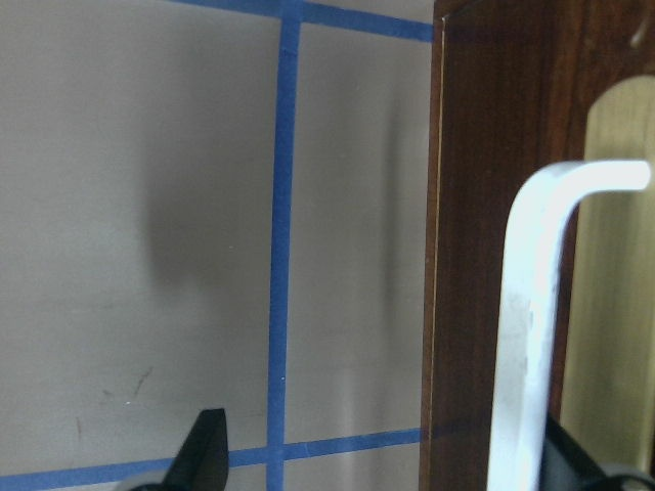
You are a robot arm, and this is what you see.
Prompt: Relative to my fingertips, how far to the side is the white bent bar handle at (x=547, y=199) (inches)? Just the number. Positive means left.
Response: -2

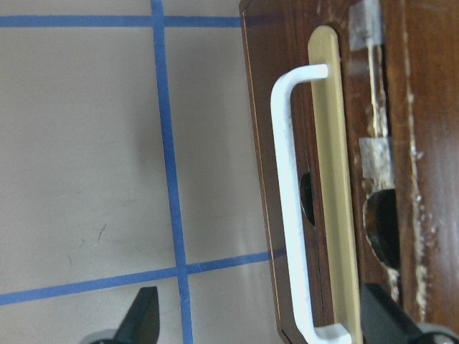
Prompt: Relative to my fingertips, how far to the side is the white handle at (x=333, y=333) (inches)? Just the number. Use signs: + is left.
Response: -2

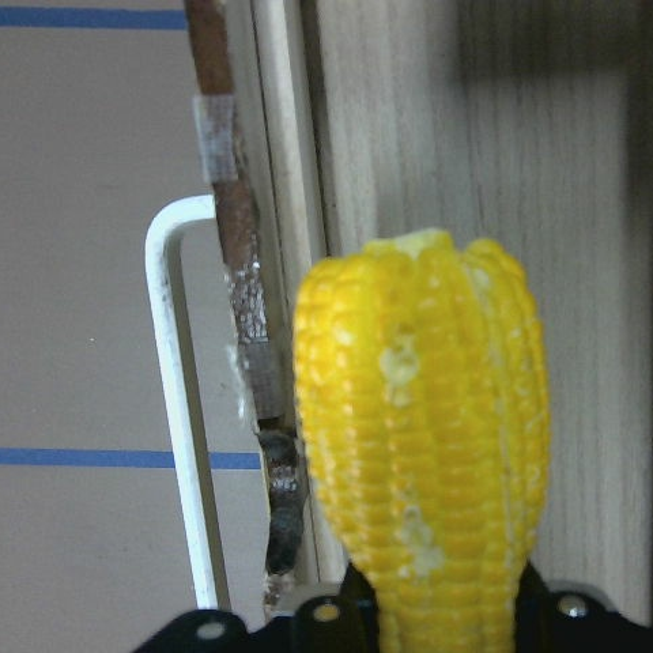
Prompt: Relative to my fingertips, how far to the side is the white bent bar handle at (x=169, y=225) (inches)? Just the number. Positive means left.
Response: +3

